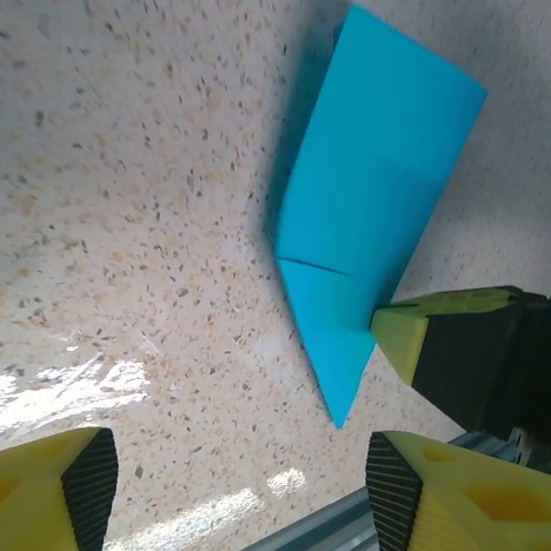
(1) How far off are the gripper fingertips from the teal paper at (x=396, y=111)?
a) 4 cm
b) 6 cm
c) 17 cm
d) 10 cm
Solution: c
